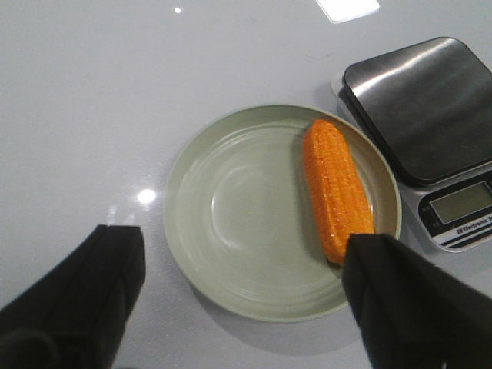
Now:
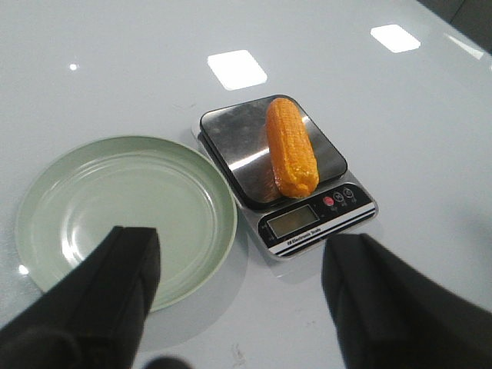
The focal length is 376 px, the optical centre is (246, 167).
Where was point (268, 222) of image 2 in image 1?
[431, 203]
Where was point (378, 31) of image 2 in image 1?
out of view
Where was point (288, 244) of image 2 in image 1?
[458, 232]
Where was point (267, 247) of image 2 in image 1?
[431, 235]
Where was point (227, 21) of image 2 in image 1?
out of view
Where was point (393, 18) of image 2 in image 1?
out of view
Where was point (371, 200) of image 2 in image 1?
out of view
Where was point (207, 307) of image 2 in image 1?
hidden
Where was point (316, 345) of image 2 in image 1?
out of view
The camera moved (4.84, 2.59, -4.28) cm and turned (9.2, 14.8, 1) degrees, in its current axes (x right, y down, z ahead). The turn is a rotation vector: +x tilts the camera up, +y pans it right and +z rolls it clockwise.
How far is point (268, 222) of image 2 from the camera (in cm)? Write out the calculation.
In image 1: (431, 203)
Lens distortion: small
Corrected for the turn = (431, 203) rotated by (-9.2, -14.8, -1) degrees = (326, 258)
Disparity in x = 326 − 268 = 58 px
Pixels from centre = 326 − 246 = 80 px
Depth = (focal length × move right − pixels from centre × move ahead) / disparity = (376 × 4.84 − 80 × (-4.28)) / 58 = (1819.84 − (-342.4)) / 58 = 2162.24 / 58 = 37.3 cm
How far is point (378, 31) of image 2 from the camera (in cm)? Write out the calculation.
In image 1: out of view, so can't triangulate
Depth ≈ 72.5 cm
